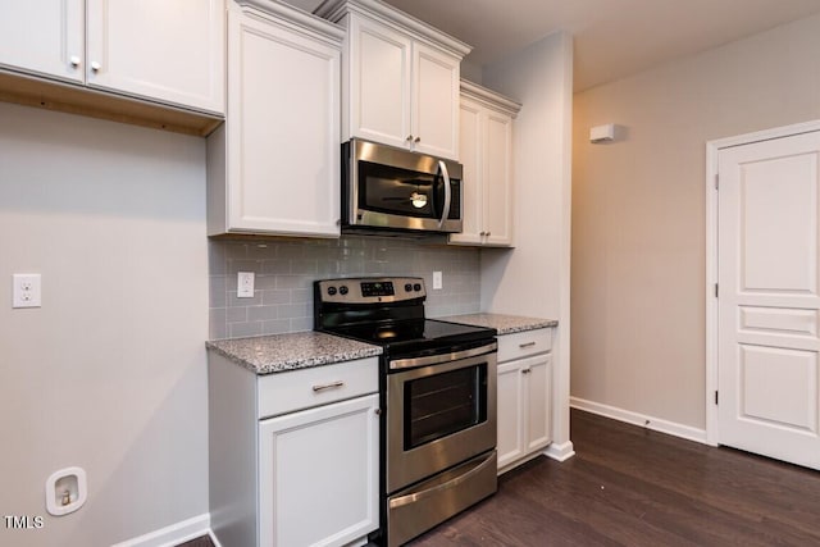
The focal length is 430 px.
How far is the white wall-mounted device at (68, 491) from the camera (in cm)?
168.8
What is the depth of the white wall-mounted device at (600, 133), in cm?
343.8
